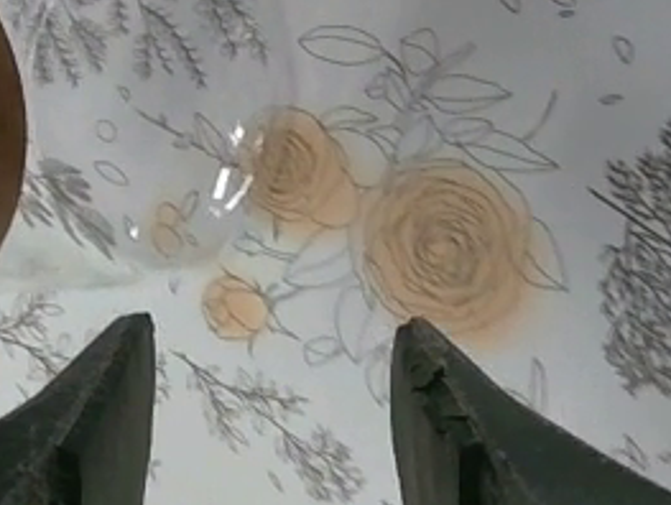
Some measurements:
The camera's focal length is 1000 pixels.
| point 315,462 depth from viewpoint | 24.3 cm |
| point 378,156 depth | 22.1 cm |
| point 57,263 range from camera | 27.2 cm |
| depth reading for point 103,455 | 9.9 cm |
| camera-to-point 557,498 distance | 8.4 cm |
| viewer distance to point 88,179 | 26.2 cm |
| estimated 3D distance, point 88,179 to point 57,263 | 2.7 cm |
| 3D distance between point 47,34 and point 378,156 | 10.1 cm |
